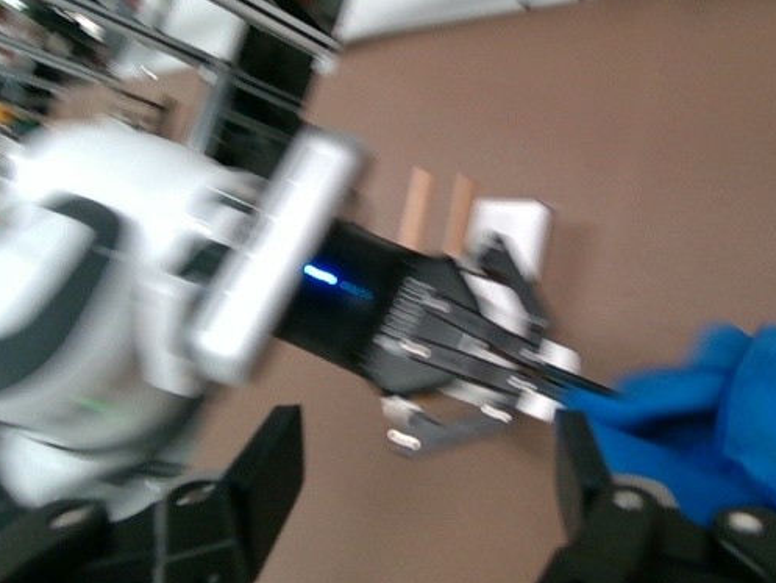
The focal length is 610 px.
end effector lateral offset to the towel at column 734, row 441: 0.099 m to the right
